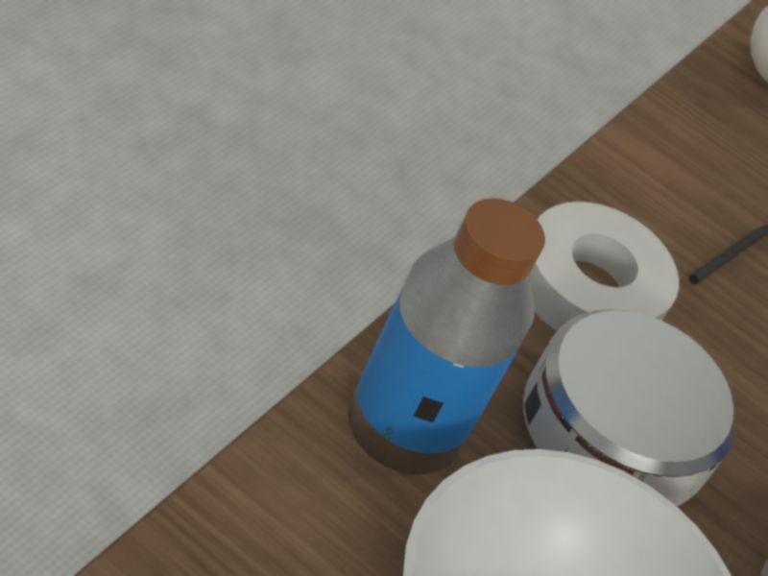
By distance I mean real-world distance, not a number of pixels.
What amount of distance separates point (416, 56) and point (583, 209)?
1.47 meters

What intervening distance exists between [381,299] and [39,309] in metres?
0.40

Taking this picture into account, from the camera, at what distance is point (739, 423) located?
707 millimetres

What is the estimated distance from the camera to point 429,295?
0.58 metres

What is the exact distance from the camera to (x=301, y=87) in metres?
2.07

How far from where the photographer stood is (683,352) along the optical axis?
0.68m

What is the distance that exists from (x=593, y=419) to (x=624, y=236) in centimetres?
12.9

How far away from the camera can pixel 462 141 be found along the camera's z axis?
209.6 centimetres

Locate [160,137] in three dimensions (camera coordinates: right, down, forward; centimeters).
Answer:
(-26.9, -18.1, 193.8)

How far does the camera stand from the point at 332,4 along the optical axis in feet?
7.24

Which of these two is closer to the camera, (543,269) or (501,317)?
(501,317)

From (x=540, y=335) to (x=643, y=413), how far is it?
0.08 metres

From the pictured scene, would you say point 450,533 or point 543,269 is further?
point 543,269

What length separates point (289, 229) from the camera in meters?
1.90

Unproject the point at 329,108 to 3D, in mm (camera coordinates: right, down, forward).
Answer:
(-70, -231, 2063)

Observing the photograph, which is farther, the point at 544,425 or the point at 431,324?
the point at 544,425

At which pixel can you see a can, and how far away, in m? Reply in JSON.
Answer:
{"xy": [633, 400], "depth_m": 0.648}

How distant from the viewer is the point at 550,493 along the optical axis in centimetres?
60.9
